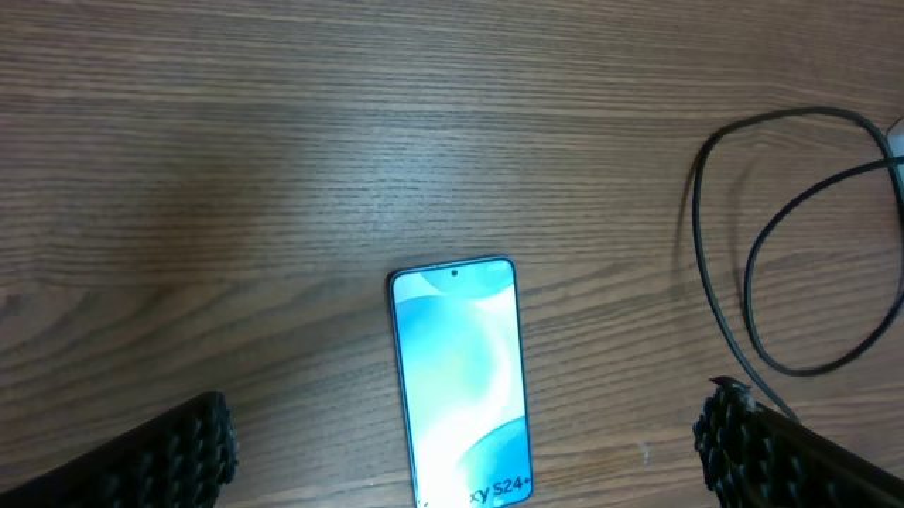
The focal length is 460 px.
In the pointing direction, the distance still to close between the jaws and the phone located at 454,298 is 154mm.
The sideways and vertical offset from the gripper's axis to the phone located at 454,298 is 1mm to the right and 66mm down.
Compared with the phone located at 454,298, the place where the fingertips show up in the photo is lower.
